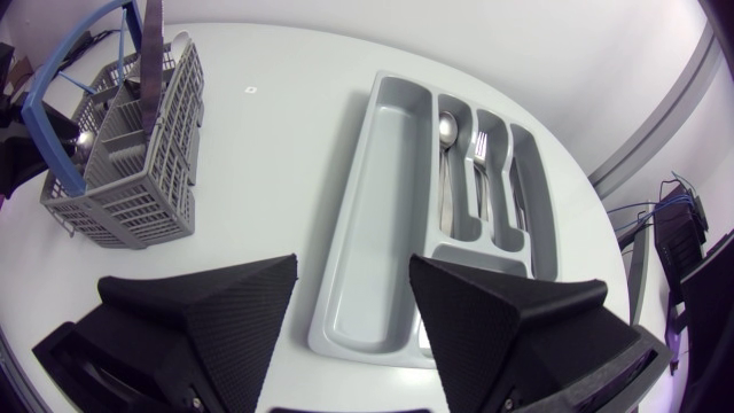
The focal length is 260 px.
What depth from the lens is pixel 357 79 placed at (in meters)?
0.423

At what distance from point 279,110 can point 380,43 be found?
13.48 inches

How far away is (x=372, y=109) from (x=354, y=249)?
16.3 cm

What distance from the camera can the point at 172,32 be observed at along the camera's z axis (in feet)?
1.496

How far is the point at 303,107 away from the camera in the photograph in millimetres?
362

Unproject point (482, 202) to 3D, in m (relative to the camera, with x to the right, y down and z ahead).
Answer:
(0.168, 0.012, 0.320)

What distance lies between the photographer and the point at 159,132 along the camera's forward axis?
0.531ft

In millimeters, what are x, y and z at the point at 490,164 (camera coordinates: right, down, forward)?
(204, -44, 361)

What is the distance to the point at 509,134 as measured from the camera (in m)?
0.338

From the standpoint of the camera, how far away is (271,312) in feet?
0.273

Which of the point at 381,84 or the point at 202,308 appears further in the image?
the point at 381,84

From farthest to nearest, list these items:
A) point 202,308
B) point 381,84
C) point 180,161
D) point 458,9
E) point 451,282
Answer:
point 458,9, point 381,84, point 180,161, point 451,282, point 202,308

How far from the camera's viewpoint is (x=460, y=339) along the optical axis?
6.5 centimetres

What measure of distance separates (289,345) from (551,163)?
549mm

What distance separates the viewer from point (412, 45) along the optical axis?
1.731 ft

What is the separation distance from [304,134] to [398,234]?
0.577 ft

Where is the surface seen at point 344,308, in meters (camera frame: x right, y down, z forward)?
(-0.011, 0.109, 0.230)

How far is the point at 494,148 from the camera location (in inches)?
14.23

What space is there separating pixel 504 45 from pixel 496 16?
76 mm

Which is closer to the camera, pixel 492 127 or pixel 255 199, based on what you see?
pixel 255 199

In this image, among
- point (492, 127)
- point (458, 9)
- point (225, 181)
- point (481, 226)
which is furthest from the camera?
point (458, 9)

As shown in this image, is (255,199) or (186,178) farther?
(255,199)

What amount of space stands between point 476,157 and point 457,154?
33 mm
